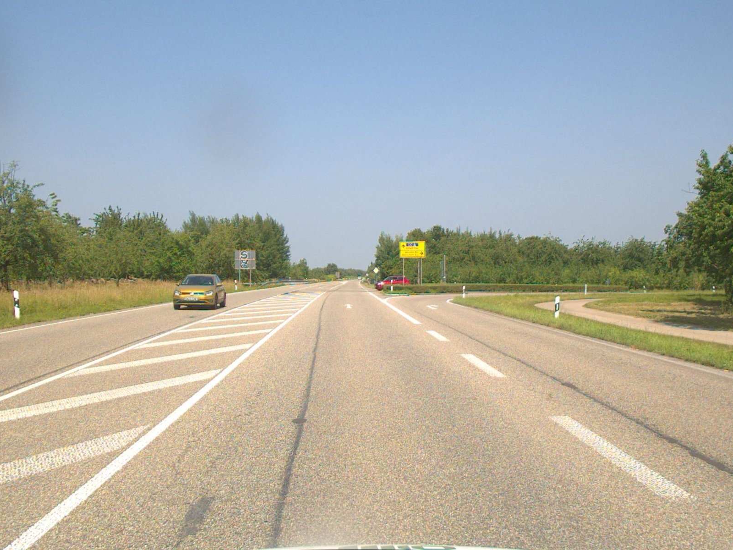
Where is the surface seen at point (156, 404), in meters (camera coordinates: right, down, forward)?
(-2.42, 1.43, 8.53)

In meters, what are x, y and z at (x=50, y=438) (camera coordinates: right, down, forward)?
(-2.90, 1.43, 6.75)

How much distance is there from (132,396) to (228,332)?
975cm

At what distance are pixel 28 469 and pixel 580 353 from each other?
1132 centimetres

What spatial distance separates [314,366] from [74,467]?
6542mm

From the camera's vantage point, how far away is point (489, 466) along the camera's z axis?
5936 mm

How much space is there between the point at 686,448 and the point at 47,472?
5398 millimetres

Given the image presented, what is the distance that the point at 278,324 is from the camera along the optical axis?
2192 centimetres

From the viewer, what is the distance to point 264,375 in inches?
436

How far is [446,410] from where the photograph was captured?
27.5 ft

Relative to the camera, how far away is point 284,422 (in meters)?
7.64

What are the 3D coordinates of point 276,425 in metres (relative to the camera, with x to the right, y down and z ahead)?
(-0.91, 1.44, 7.46)

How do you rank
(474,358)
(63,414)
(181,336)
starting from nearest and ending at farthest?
(63,414) < (474,358) < (181,336)

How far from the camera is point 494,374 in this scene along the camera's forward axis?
11.3 m

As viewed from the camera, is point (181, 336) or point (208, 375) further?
point (181, 336)

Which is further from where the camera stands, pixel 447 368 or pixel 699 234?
pixel 699 234

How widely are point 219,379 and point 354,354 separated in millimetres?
3802

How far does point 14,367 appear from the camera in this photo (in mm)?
11724

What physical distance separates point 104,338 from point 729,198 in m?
22.7

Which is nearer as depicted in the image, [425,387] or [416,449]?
[416,449]

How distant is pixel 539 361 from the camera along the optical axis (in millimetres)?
13111

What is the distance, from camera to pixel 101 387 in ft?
31.6

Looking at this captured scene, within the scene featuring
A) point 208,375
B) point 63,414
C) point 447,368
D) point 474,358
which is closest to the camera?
point 63,414
